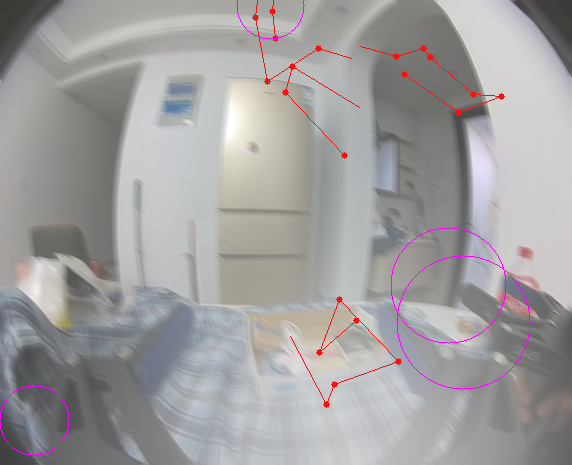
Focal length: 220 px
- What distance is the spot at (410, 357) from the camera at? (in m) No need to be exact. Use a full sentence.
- The spot at (410, 357) has a depth from the camera of 0.07 metres.
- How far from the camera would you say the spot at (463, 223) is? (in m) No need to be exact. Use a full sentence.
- In this image, the depth of the spot at (463, 223) is roughly 1.53 metres.
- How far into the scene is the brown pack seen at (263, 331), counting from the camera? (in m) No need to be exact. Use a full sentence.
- From the viewpoint of this photo, the brown pack seen at (263, 331) is 0.35 metres away.
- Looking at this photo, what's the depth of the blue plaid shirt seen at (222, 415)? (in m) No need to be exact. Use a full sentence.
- The depth of the blue plaid shirt seen at (222, 415) is 0.18 metres.
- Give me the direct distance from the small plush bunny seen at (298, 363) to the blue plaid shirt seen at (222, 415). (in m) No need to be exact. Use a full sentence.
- distance from the small plush bunny seen at (298, 363) to the blue plaid shirt seen at (222, 415) is roughly 0.12 metres
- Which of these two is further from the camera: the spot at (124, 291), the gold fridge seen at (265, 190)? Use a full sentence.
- Out of the spot at (124, 291) and the gold fridge seen at (265, 190), the one further from the camera is the spot at (124, 291).
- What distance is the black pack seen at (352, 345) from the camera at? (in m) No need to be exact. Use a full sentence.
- The depth of the black pack seen at (352, 345) is 0.30 metres.
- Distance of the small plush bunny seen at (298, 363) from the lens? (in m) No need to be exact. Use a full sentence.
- From the lens, the small plush bunny seen at (298, 363) is about 0.25 metres away.
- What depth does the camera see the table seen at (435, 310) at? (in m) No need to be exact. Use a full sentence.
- The distance between the lens and the table seen at (435, 310) is 0.50 metres.
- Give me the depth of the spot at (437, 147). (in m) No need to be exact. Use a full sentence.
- The camera sees the spot at (437, 147) at a depth of 1.74 metres.
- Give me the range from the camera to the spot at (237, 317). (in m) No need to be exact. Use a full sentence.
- In camera coordinates, the spot at (237, 317) has a depth of 0.43 metres.
